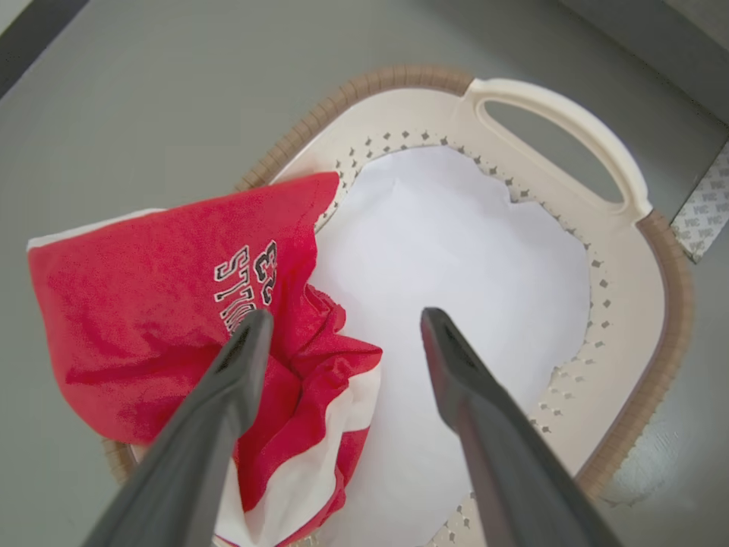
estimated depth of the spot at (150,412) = 7 in
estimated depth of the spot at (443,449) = 10 in
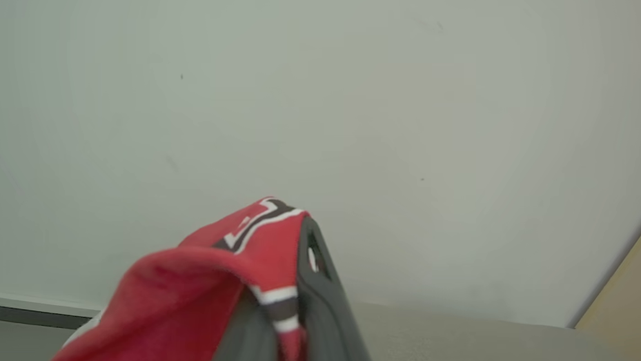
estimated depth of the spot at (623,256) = 41 in
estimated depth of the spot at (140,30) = 21 in
